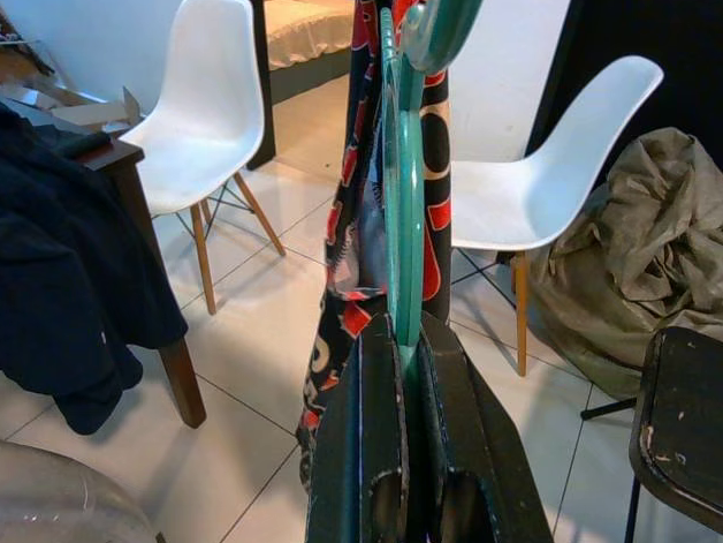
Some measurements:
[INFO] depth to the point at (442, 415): 2.8in.
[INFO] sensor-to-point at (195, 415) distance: 40.2in.
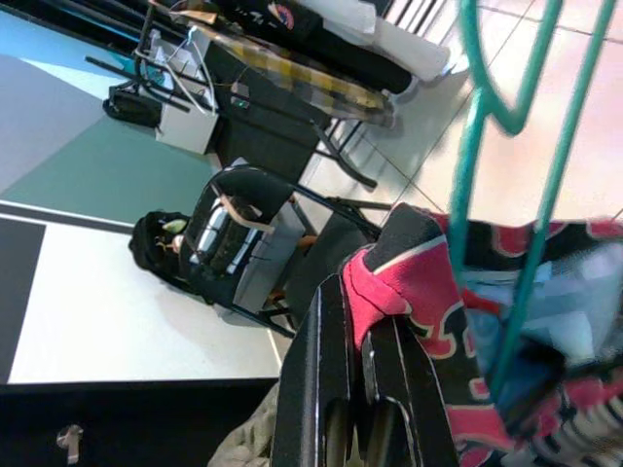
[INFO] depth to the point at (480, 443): 3.9in.
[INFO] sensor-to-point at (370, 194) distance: 53.8in.
